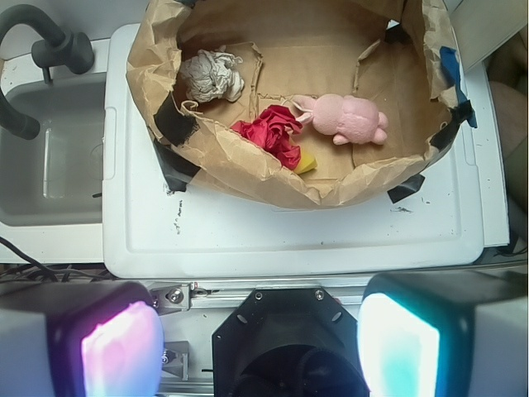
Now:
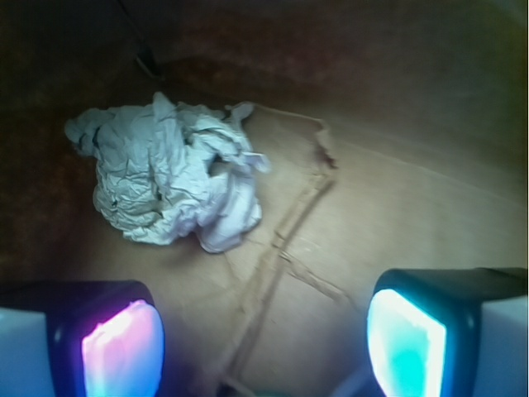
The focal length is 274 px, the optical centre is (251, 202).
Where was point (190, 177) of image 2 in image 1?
[221, 71]
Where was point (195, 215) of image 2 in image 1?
[226, 82]
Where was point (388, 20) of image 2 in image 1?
out of view
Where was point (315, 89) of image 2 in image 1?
[245, 31]
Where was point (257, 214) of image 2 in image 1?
[243, 82]
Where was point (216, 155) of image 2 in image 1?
[225, 63]
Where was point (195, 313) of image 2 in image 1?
[236, 121]
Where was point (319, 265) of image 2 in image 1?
[269, 91]
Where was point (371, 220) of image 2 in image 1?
[281, 70]
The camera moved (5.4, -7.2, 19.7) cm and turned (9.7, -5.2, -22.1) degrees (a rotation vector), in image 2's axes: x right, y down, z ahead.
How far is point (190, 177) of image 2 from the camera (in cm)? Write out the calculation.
In image 1: (221, 71)
Lens distortion: small
Without the rotation = (221, 71) rotated by (-9.7, 5.2, 22.1) degrees = (286, 126)
Shift in x = 286 - 190 = 96 px
Pixels from centre = 286 - 251 = 35 px
Depth = (focal length * move right - pixels from centre * move ahead) / shift = (274 * 5.4 - 35 * 19.7) / 96 = (1479.6 - 689.5) / 96 = 790.1 / 96 = 8.2 cm
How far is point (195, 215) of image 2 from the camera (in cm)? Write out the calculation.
In image 1: (226, 82)
Lens distortion: small
Without the rotation = (226, 82) rotated by (-9.7, 5.2, 22.1) degrees = (287, 137)
Shift in x = 287 - 195 = 92 px
Pixels from centre = 287 - 251 = 36 px
Depth = (focal length * move right - pixels from centre * move ahead) / shift = (274 * 5.4 - 36 * 19.7) / 92 = (1479.6 - 709.2) / 92 = 770.4 / 92 = 8.4 cm
